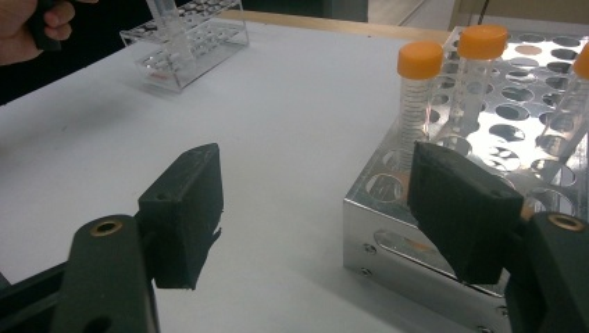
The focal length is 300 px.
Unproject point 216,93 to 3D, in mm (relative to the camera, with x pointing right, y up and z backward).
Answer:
(-101, 94, -391)

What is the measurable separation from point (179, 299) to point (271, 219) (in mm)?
85

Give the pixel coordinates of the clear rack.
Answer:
(191, 45)

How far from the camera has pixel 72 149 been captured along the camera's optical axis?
0.34m

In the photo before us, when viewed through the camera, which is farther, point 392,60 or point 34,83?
point 34,83

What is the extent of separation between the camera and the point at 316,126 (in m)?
0.32

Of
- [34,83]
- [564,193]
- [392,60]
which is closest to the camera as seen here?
[564,193]

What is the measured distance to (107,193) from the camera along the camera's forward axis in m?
0.28

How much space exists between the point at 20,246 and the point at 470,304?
33.3 cm

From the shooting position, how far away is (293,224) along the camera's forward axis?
23.7 cm

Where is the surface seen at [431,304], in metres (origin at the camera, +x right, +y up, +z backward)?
(0.081, -0.081, -0.176)

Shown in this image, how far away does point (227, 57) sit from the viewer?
1.508 ft

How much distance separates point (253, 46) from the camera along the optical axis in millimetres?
485

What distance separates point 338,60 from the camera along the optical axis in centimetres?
41.9

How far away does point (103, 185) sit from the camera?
291 mm

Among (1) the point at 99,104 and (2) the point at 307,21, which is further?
(2) the point at 307,21

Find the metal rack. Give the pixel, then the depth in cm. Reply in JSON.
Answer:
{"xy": [422, 264], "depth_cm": 15.9}

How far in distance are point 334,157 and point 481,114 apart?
0.13 meters

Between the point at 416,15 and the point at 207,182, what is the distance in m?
2.59
